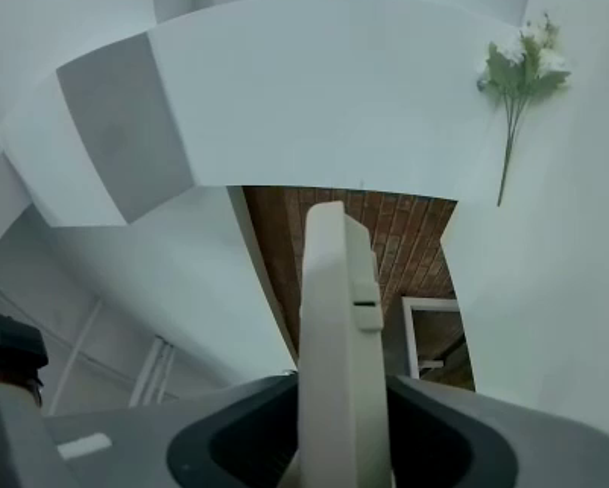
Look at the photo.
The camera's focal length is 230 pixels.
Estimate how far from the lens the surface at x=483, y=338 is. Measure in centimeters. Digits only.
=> 33.4
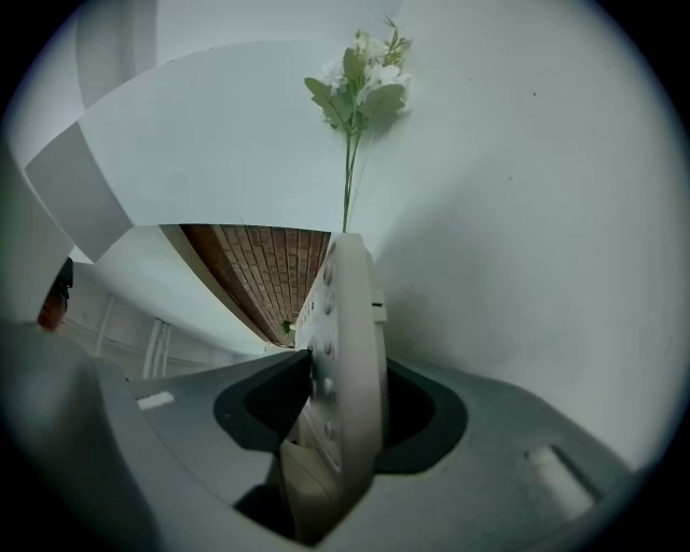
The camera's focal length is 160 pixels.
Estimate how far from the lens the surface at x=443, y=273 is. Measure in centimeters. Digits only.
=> 9.3
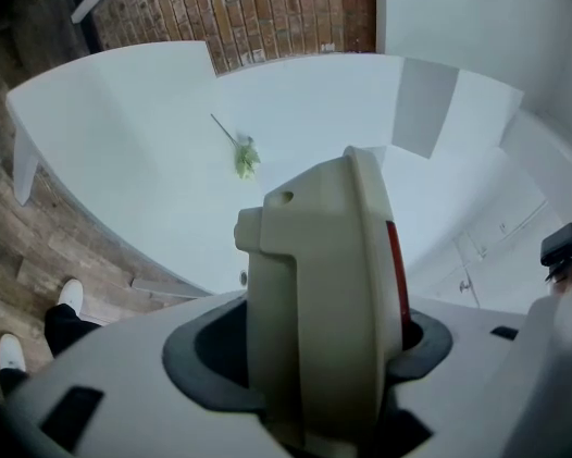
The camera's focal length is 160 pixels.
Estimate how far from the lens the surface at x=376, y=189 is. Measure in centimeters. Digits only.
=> 6.7
